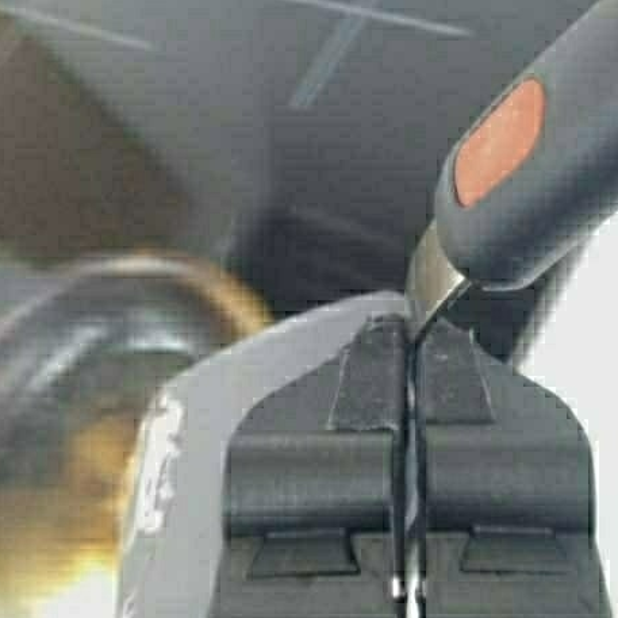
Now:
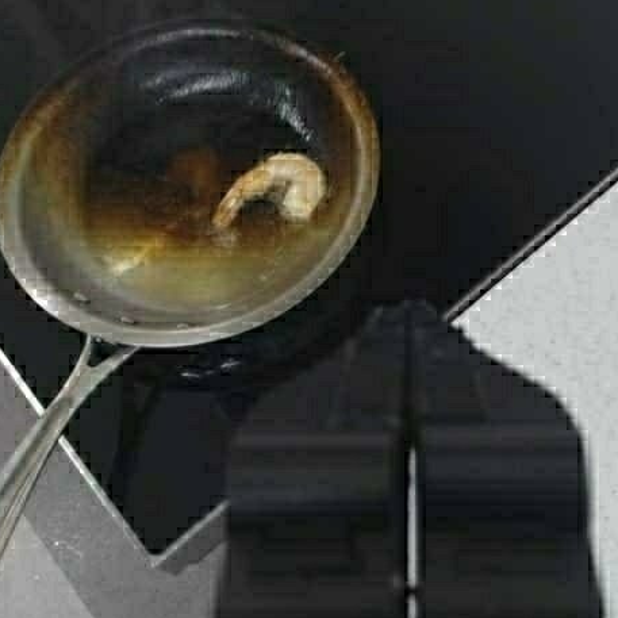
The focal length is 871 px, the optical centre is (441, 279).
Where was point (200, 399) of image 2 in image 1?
out of view
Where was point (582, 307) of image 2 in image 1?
out of view
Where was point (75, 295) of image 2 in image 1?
out of view
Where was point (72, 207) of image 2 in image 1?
out of view
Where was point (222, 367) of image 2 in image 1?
out of view
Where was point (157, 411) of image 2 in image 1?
out of view
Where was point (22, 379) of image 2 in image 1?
out of view
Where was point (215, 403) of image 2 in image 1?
out of view
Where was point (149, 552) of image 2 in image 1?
out of view
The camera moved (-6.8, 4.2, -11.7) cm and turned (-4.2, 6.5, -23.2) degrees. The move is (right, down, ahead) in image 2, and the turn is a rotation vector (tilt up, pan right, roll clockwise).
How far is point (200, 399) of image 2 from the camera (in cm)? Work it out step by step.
Match in image 1: out of view, so can't triangulate
Depth ≈ 41.1 cm
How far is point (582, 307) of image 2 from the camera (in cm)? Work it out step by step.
Match in image 1: out of view, so can't triangulate
Depth ≈ 43.0 cm
